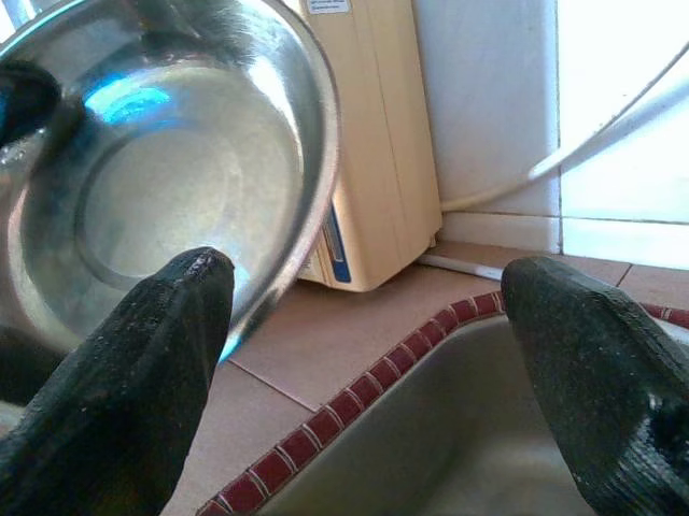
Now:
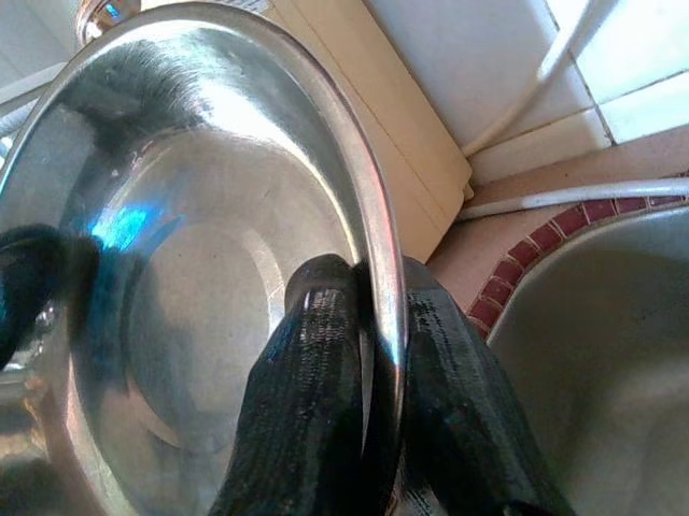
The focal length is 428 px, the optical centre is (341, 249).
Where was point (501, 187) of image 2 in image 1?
[460, 249]
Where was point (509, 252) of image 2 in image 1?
[452, 304]
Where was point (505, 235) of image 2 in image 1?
[453, 290]
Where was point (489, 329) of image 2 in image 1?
[415, 360]
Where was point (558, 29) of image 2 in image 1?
[558, 146]
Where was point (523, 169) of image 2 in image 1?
[484, 242]
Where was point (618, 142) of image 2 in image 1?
[564, 253]
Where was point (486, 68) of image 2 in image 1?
[491, 147]
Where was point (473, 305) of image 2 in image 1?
[409, 336]
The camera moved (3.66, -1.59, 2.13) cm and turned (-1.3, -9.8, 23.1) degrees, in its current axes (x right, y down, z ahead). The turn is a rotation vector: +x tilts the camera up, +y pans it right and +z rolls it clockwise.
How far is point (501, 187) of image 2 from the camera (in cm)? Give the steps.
In image 1: (460, 249)
Lens distortion: small
With the camera's turn undone = (460, 249) rotated by (1.3, 9.8, -23.1) degrees = (529, 174)
Parallax in x = 529 - 501 = 28 px
Pixels from centre = 529 - 341 = 188 px
Depth = (focal length × move right - pixels from centre × move ahead) / parallax = (428 × 3.66 - 188 × 2.13) / 28 = (1566.48 - 400.44) / 28 = 1166.04 / 28 = 41.6 cm
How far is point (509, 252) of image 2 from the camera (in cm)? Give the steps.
In image 1: (452, 304)
Lens distortion: small
With the camera's turn undone = (452, 304) rotated by (1.3, 9.8, -23.1) degrees = (544, 231)
Parallax in x = 544 - 509 = 35 px
Pixels from centre = 544 - 341 = 203 px
Depth = (focal length × move right - pixels from centre × move ahead) / parallax = (428 × 3.66 - 203 × 2.13) / 35 = (1566.48 - 432.39) / 35 = 1134.09 / 35 = 32.4 cm
